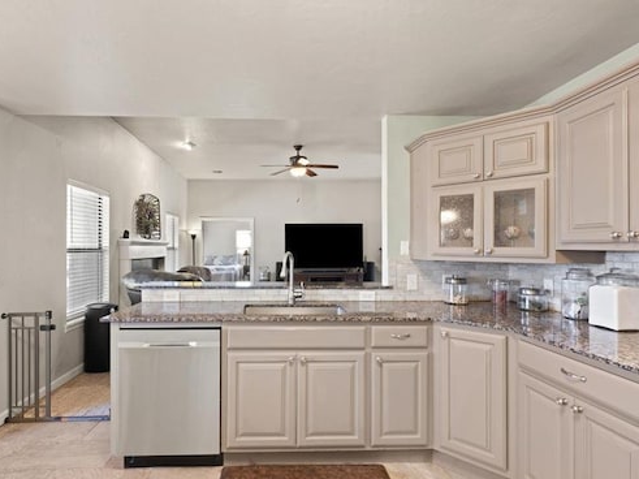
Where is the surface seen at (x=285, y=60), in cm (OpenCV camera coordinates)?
(-19, -100, 243)

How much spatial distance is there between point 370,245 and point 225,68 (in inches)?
262

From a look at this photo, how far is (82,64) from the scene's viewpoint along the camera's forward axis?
2.38 m

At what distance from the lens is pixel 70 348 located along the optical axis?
4.07 metres

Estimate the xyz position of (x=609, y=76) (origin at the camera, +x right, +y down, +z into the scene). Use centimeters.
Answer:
(132, -75, 210)

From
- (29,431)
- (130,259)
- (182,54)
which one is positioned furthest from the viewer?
(130,259)

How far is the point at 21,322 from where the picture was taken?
3.33 meters

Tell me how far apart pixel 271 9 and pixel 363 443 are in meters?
2.42

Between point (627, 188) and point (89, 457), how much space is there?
330cm

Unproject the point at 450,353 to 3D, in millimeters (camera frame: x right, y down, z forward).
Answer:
(763, 667, 2639)

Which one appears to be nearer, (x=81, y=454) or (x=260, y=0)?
(x=260, y=0)

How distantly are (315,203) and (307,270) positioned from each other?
1397mm

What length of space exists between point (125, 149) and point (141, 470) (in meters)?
3.77

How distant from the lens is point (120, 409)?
2.53 m

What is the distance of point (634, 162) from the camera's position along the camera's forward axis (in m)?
2.02

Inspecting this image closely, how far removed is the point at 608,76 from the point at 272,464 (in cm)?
272

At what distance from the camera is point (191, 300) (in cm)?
330

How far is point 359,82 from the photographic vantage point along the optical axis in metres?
2.79

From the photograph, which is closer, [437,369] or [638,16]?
[638,16]

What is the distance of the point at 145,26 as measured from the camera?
6.58 feet

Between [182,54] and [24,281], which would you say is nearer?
[182,54]

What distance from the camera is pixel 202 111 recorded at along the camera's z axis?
323 cm

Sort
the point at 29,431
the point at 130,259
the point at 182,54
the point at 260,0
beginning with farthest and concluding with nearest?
the point at 130,259
the point at 29,431
the point at 182,54
the point at 260,0
